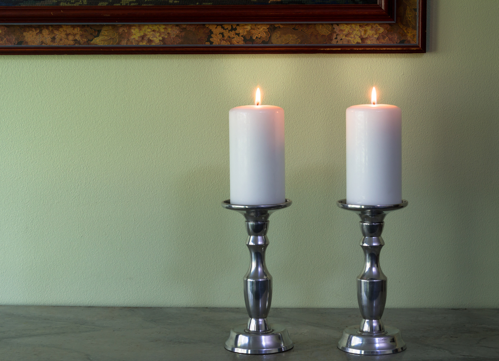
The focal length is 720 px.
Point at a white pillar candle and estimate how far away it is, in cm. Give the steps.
Position in the image: (373, 154)
Opposite edges: (373, 88), (373, 205)
Size in pixels = 205 - 88 = 117 px
Physical size: about 16.1 cm
Depth = focal length * physical size / size in pixels = 720 * 16.1 / 117 = 99.1 cm
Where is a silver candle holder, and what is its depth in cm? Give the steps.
Position in the image: (258, 288)
Opposite edges: (256, 206), (258, 353)
Size in pixels = sqrt((258 - 256)^2 + (353 - 206)^2) = 147 px
Physical size: about 20.8 cm
Depth = focal length * physical size / size in pixels = 720 * 20.8 / 147 = 101.9 cm
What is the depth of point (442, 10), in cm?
118.6
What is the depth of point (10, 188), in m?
1.235
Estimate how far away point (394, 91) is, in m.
1.202
